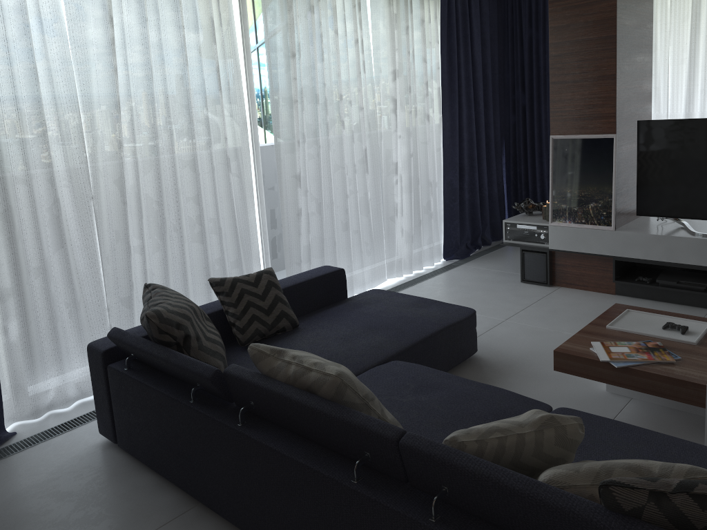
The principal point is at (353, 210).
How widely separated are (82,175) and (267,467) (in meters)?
2.04

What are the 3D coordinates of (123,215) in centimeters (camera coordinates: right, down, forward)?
(-131, 3, 346)

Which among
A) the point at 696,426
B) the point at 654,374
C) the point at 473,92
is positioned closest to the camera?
the point at 654,374

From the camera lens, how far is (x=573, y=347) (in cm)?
286

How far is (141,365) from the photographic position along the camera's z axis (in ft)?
8.97

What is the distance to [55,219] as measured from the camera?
3200mm

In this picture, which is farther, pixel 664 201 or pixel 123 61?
pixel 664 201

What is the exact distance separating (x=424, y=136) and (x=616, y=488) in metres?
4.36

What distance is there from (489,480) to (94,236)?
2.64 m

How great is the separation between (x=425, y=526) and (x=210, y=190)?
2771 millimetres

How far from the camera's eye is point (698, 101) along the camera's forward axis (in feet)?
17.6

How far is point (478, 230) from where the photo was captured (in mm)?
6209

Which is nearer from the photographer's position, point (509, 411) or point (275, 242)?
point (509, 411)

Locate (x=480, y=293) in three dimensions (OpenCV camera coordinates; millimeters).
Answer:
(1009, 658, 4832)

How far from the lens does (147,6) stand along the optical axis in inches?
140

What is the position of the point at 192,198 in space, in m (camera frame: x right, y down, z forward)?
(-1.01, -0.08, 3.83)

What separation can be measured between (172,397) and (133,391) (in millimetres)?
328

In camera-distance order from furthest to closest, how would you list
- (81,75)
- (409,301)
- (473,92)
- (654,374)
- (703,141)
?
(473,92) > (703,141) > (409,301) > (81,75) > (654,374)

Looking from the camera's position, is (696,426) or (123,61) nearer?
(696,426)

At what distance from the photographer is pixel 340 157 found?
470 centimetres

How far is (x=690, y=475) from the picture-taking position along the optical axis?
1450 millimetres

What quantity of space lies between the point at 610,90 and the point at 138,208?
3.30 m

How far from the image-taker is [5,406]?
123 inches
